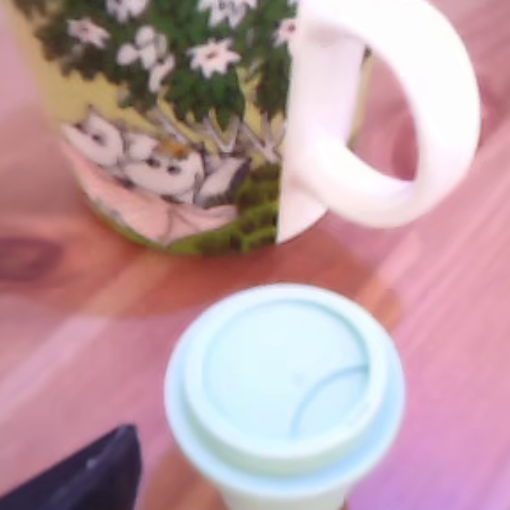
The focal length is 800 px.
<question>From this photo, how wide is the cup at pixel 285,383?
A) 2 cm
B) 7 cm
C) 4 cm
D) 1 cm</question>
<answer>C</answer>
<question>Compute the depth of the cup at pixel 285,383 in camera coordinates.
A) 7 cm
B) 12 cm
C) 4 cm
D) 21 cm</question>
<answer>B</answer>
